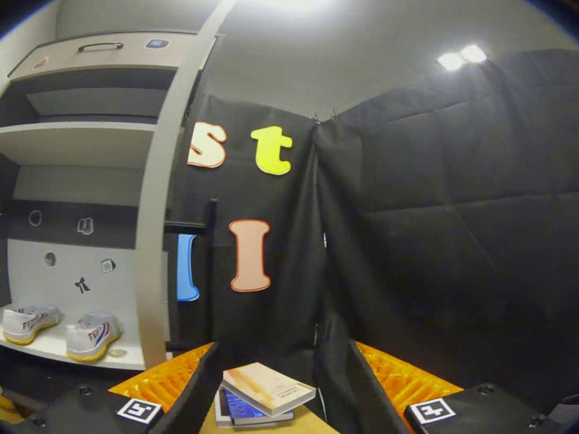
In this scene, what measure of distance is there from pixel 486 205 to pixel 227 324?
3.165ft

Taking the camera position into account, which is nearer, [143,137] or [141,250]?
[141,250]

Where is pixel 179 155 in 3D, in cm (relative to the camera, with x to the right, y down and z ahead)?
(-17.2, -11.5, 36.4)

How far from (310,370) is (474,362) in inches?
28.80

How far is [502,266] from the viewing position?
1.391ft

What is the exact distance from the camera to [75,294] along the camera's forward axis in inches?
17.38

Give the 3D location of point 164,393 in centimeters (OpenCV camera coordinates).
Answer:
(-5.3, 8.2, 7.1)

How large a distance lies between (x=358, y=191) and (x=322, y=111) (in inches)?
28.58

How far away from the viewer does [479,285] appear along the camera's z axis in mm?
467

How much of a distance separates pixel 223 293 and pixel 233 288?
1.70 inches

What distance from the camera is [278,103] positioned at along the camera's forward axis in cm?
121.8

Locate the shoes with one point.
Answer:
[28, 321]

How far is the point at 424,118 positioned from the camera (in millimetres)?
705

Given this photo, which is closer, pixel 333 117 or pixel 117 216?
pixel 117 216

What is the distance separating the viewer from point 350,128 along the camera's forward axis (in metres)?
1.06

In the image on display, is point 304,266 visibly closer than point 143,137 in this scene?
No

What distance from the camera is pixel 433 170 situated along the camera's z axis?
2.178 ft

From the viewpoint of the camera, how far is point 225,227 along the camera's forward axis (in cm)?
94.1
